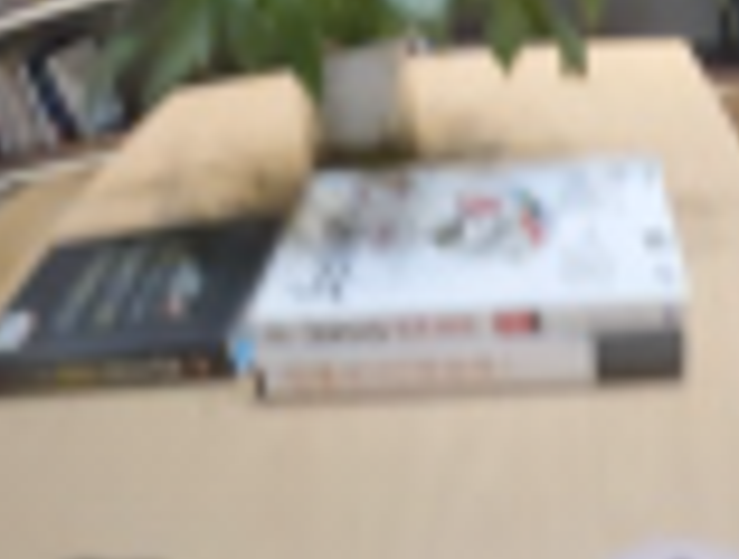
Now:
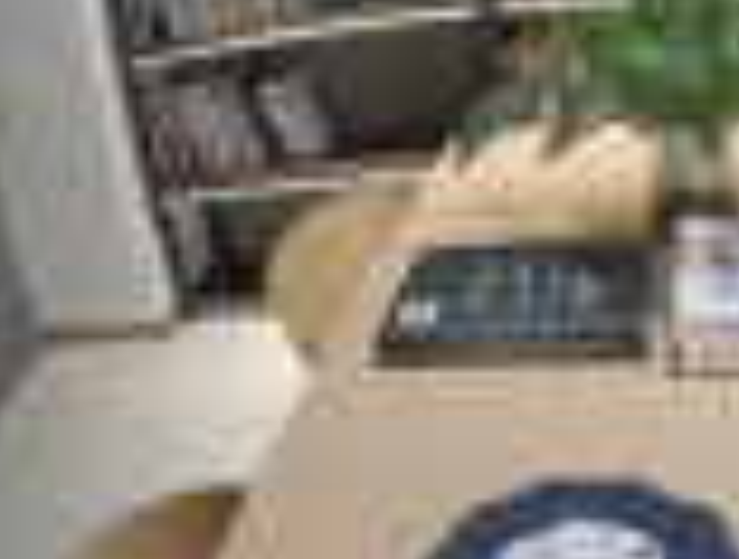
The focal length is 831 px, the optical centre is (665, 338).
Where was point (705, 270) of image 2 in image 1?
[315, 250]
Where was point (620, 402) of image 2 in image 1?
[186, 446]
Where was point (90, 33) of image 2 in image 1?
out of view
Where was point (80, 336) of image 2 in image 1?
out of view
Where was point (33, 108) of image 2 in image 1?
out of view
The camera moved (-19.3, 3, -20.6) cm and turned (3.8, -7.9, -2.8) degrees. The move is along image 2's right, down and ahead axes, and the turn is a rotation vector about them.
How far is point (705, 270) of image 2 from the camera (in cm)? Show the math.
Same point in image 1: (315, 250)
Lens distortion: too large to triangulate
Estimated depth ≈ 75.1 cm
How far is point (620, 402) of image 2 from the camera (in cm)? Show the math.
Same point in image 1: (186, 446)
Lens distortion: too large to triangulate
Estimated depth ≈ 67.3 cm
